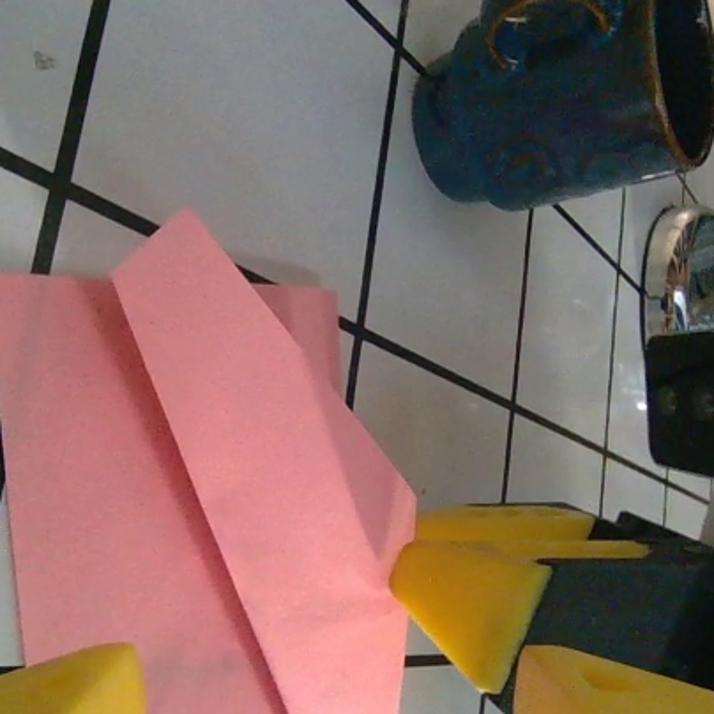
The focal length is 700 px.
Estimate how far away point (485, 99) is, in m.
0.21
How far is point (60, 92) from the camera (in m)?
0.15
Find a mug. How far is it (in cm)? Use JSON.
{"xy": [561, 98], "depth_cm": 19.7}
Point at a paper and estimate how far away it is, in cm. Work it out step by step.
Pixel: (207, 513)
Edge pixels: (15, 554), (412, 517)
Apparent span = √((412 − 15)² + (554 − 517)²) = 399 px
Physical span ≈ 9.6 cm
Distance = focal length × physical span ÷ apparent span = 700 × 9.6 ÷ 399 = 16.8 cm
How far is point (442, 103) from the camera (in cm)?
22.7
